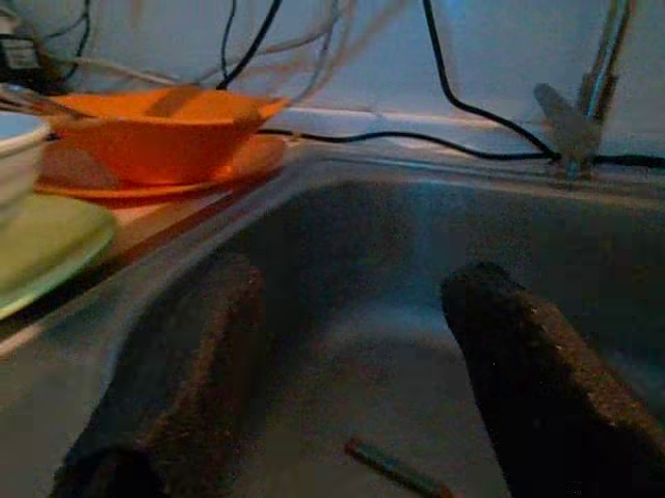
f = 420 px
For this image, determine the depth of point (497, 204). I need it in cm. ~36.7 cm
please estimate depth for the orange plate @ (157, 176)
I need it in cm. ~29.8 cm
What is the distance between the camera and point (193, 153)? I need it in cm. ~28.8 cm
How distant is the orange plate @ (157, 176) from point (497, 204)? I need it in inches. ~11.0 in
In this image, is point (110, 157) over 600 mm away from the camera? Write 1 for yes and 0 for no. 0
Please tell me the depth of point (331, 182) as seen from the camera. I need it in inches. ~14.5 in
